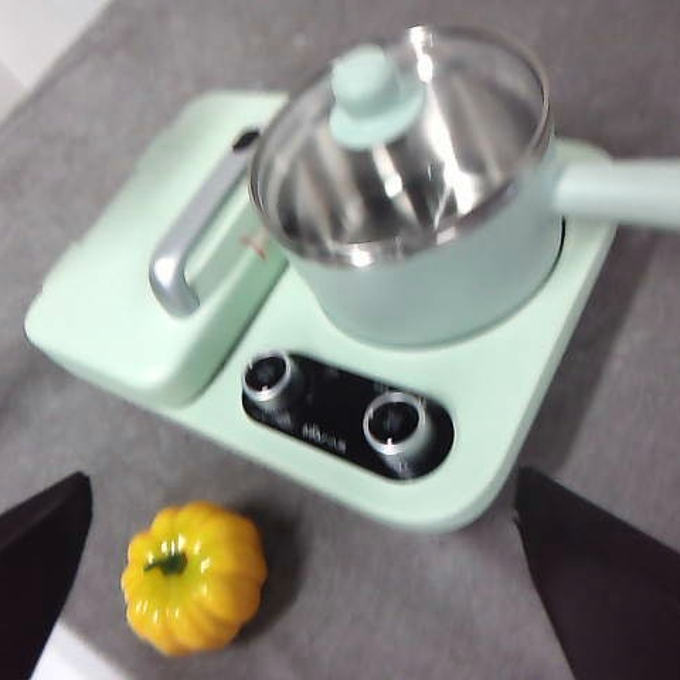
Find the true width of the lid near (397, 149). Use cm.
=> 10.3 cm
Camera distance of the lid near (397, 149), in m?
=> 0.313 m
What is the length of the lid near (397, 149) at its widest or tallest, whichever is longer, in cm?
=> 15.3 cm
